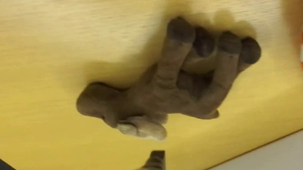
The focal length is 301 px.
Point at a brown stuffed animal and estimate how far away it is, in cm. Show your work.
Location: (156, 98)
Endpoints: (116, 129), (236, 35)
Apparent span = √((236 − 116)² + (129 − 35)²) = 152 px
Physical span ≈ 19.0 cm
Distance from the camera = focal length × physical span / apparent span = 301 × 19.0 / 152 = 37.6 cm
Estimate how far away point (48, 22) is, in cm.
33.1
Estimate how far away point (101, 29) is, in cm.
34.1
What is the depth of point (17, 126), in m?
0.479
